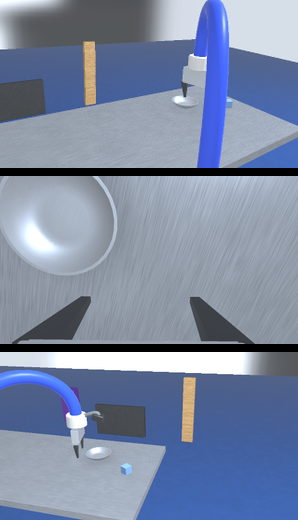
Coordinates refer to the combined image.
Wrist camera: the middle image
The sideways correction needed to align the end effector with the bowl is 8.3 cm left.
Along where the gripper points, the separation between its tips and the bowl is 5.7 cm.
